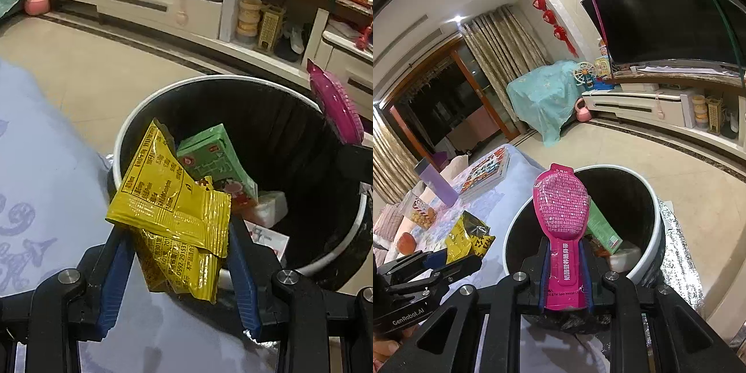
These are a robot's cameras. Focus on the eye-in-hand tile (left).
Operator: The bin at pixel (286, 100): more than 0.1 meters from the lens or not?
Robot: yes
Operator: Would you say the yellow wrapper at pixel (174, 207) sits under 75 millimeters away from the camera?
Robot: no
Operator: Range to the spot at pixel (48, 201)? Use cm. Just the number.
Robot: 19.7
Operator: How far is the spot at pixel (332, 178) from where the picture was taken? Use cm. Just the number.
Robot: 24.4
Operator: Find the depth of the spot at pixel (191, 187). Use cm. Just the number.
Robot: 11.3
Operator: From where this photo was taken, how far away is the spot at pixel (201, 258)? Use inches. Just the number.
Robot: 4.0
